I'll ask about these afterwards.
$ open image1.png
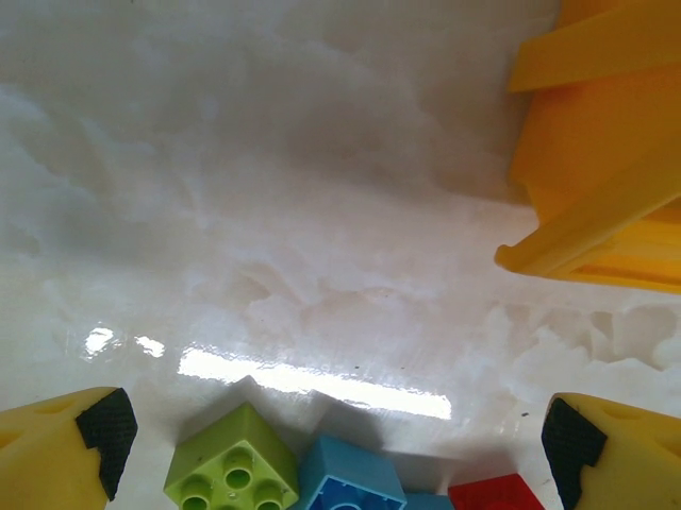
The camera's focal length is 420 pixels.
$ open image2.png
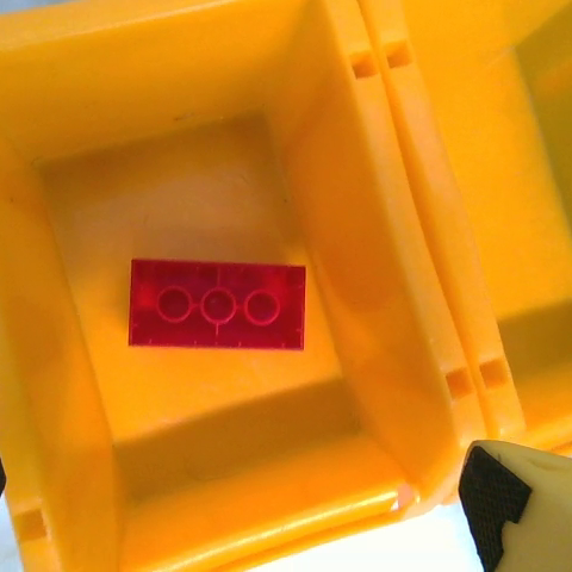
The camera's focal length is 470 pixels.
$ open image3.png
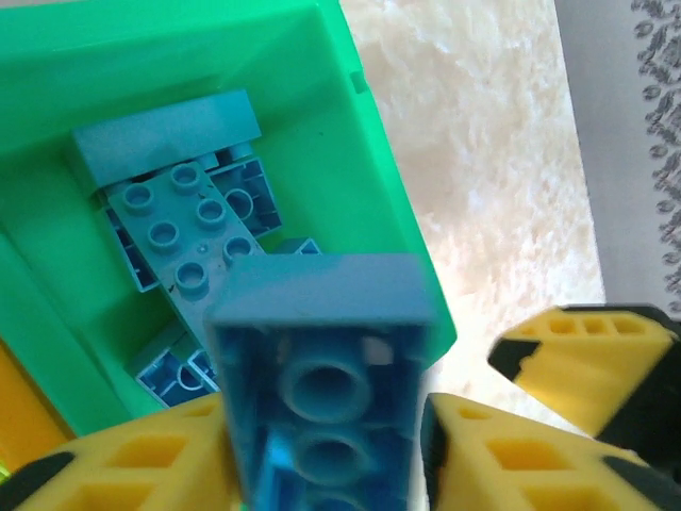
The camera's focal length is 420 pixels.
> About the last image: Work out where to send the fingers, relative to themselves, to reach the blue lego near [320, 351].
Left by 0.003 meters, up by 0.032 meters and back by 0.019 meters.
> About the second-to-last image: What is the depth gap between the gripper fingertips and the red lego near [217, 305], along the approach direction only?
0.084 meters.
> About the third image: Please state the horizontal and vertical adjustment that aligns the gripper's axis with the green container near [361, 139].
Right by 0.009 meters and up by 0.046 meters.
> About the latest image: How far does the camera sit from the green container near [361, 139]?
0.145 meters.
